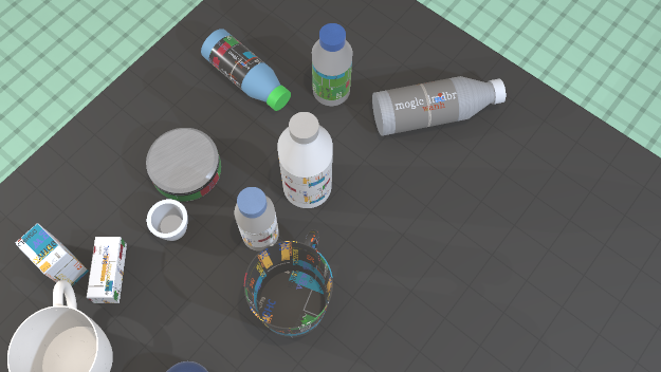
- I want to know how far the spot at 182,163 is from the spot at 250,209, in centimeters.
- Roughly 14.4 centimetres
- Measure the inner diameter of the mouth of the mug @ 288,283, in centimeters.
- Roughly 8.7 centimetres
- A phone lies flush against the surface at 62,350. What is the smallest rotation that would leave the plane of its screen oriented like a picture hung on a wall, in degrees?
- Roughly 90°
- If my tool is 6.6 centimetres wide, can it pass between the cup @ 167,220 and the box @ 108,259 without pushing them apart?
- Nope
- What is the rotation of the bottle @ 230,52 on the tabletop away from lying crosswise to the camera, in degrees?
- Roughly 43°
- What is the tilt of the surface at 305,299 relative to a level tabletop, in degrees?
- Roughly 0°
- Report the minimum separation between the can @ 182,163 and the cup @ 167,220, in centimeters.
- Roughly 1.0 centimetres
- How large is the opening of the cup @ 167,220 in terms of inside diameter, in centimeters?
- Roughly 3.6 centimetres
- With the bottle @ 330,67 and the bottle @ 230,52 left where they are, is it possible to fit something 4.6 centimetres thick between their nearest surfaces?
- Nope
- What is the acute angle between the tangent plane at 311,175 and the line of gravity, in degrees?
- Roughly 1°
